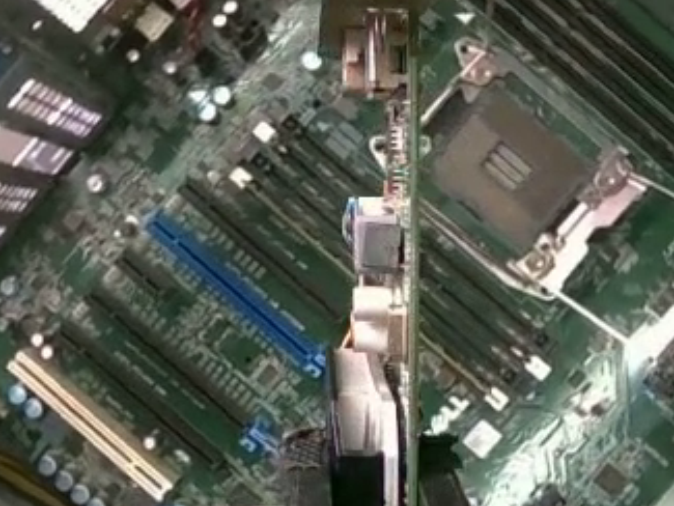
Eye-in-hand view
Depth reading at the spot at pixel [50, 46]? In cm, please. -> 28.0
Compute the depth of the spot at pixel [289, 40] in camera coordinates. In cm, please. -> 35.0
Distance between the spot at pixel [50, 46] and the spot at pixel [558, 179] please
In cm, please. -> 21.0
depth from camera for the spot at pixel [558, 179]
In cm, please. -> 34.8
